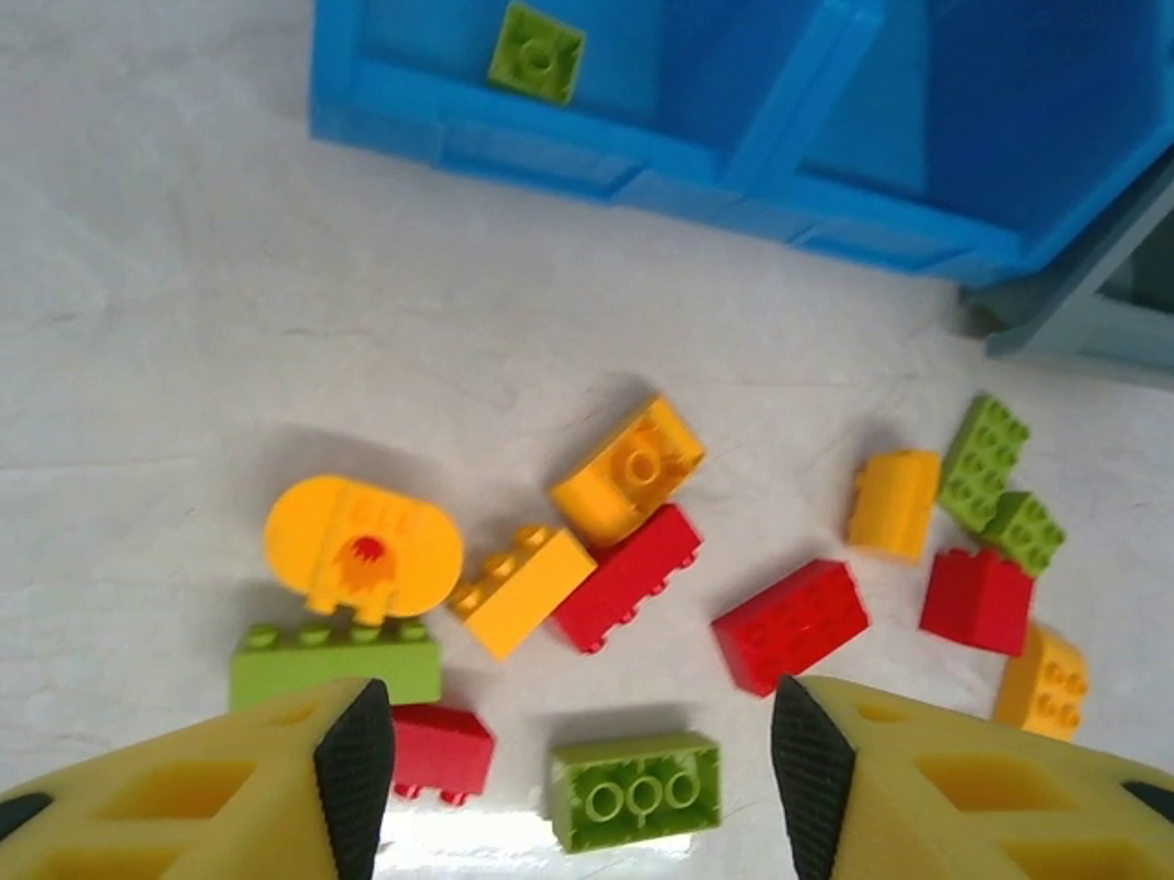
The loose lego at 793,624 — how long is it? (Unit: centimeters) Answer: Around 7 cm long.
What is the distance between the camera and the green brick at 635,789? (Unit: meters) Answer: Its depth is about 0.28 m.
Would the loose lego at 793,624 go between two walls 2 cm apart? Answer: No
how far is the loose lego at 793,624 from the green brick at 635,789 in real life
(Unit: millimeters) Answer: They're about 92 mm apart.
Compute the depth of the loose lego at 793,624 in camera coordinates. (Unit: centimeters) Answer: Roughly 30 cm.
